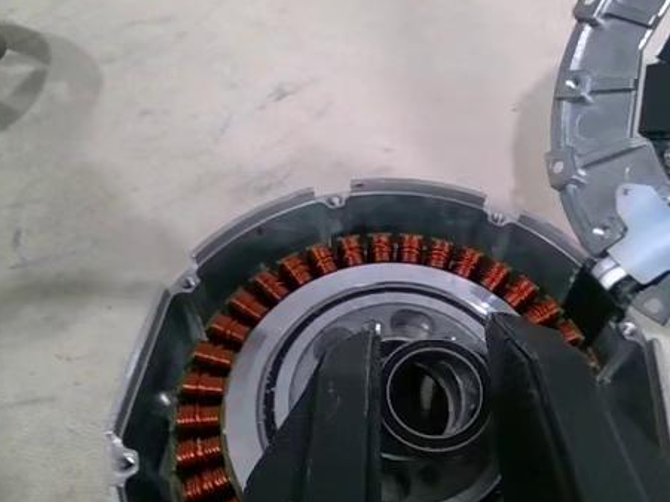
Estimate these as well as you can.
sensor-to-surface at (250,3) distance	20.8 cm
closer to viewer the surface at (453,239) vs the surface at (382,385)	The surface at (382,385)
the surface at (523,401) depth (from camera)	7.2 cm
